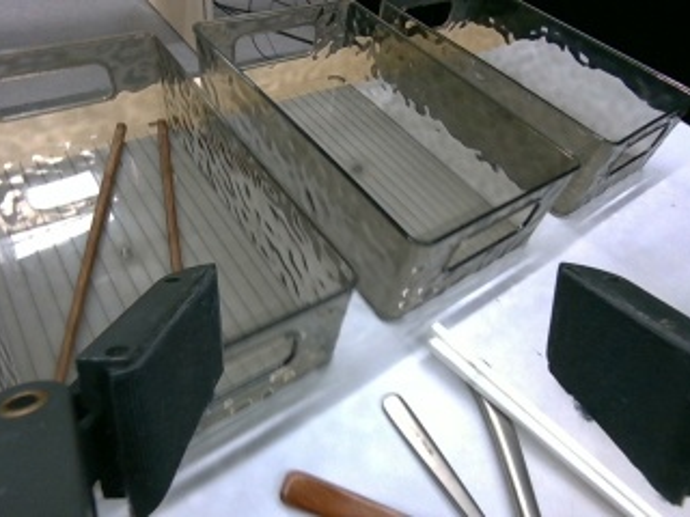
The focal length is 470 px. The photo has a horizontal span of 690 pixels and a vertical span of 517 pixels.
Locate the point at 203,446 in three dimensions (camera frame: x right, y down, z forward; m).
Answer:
(-0.070, 0.093, 0.231)

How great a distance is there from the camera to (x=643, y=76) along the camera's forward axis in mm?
427

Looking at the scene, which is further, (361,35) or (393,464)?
(361,35)

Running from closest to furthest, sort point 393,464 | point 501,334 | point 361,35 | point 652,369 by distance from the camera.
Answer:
point 652,369 < point 393,464 < point 501,334 < point 361,35

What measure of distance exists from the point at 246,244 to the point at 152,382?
25.2 cm

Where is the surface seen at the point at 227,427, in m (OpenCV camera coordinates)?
(-0.060, 0.086, 0.238)

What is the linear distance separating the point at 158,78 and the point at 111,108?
43 mm

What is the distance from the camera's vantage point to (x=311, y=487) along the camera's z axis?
0.22 m

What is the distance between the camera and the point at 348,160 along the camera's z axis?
38.9 cm

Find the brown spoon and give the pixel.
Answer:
[335,496]

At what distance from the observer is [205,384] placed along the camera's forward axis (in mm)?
90

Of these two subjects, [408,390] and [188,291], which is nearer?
[188,291]

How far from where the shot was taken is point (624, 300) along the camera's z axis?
80 millimetres

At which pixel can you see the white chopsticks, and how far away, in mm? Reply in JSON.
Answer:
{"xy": [527, 421], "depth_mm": 262}

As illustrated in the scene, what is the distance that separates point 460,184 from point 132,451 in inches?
14.10

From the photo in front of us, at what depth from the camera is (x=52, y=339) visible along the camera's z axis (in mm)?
253

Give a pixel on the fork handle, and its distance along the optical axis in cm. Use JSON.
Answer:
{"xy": [428, 444], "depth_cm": 24.7}

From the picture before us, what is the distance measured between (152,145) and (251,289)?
0.16 meters

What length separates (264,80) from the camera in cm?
41.9

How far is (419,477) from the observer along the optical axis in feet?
0.78
